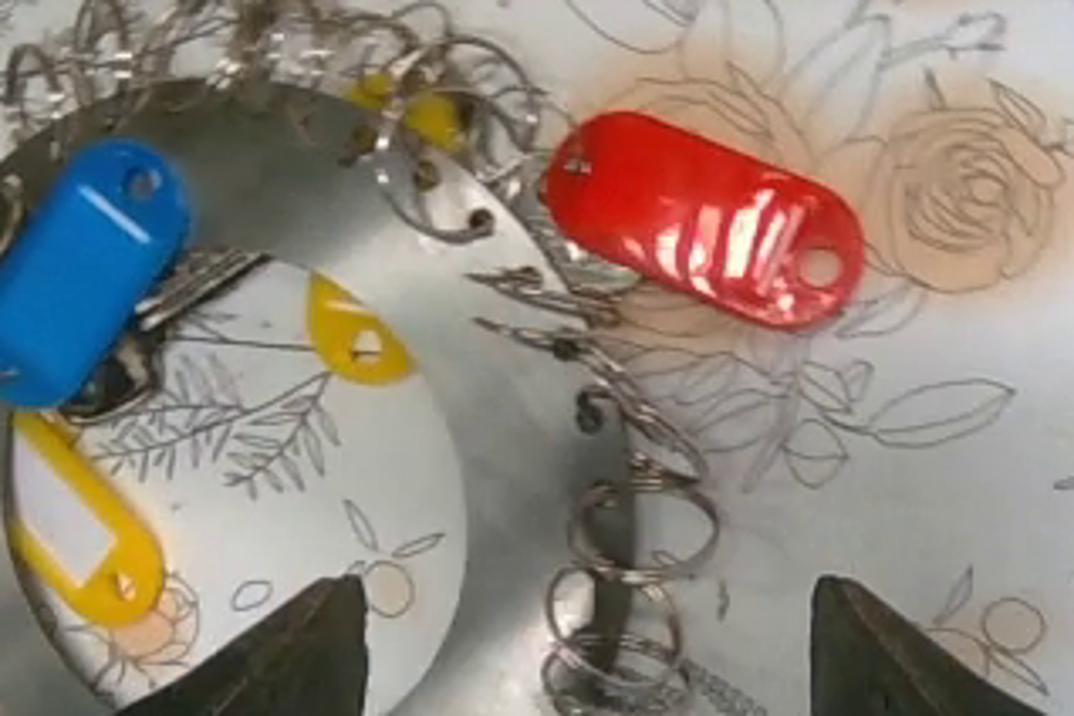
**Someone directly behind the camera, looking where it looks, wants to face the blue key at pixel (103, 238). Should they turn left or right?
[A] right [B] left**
[B]

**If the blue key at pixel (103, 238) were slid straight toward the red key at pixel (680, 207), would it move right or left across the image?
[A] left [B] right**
[B]

